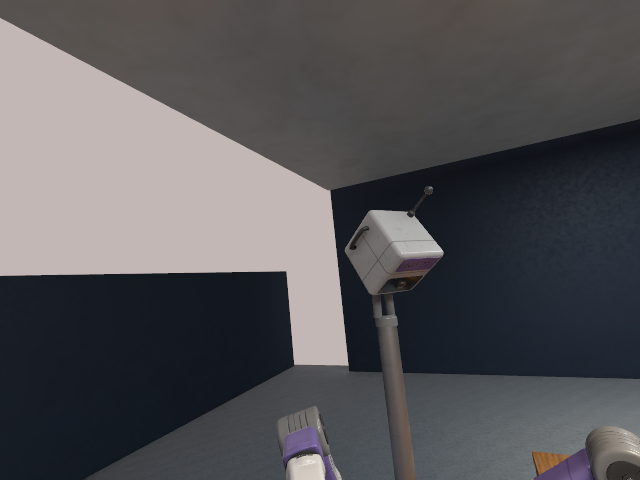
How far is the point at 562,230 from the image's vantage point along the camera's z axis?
4.79 m

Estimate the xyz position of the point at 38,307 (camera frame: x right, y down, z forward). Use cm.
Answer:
(-264.2, 63.3, 304.7)

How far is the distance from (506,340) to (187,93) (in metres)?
5.37

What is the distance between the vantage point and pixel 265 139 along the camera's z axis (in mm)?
3940

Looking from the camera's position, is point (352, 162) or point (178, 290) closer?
point (178, 290)

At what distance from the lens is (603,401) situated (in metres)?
3.75

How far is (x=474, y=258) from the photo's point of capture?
207.34 inches

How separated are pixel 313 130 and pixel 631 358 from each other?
5164mm

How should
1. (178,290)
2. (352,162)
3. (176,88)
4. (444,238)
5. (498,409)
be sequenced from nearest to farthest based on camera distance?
(176,88) → (498,409) → (178,290) → (352,162) → (444,238)

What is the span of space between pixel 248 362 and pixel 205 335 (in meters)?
1.13

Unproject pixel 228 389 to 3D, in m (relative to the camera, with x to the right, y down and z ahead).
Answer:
(-1.428, 2.333, 5.066)

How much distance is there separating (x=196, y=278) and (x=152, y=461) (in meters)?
2.25

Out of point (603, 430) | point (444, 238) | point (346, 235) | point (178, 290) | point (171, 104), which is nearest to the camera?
point (603, 430)

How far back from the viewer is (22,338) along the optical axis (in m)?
2.91

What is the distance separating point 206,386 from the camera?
4.69 metres

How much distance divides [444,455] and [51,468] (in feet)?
11.77

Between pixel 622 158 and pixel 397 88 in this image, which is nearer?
pixel 397 88

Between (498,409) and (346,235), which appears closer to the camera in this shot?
(498,409)

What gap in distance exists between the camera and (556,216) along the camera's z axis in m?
4.84

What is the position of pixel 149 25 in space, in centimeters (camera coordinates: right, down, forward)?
(-112.5, -141.6, 214.3)

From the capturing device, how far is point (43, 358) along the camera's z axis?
302.5 cm

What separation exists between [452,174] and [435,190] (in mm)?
374

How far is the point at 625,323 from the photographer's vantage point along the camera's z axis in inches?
173.50
